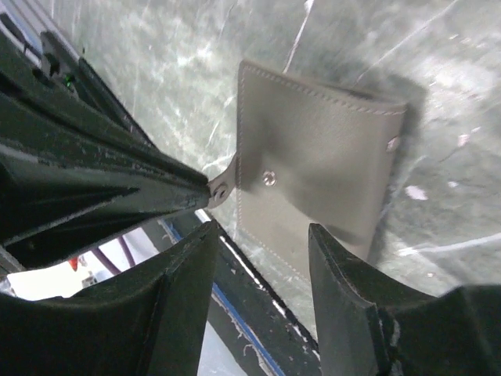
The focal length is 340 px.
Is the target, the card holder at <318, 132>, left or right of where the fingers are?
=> right
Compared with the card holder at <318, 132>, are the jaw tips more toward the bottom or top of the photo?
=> bottom
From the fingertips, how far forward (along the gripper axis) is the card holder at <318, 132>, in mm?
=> 25 millimeters
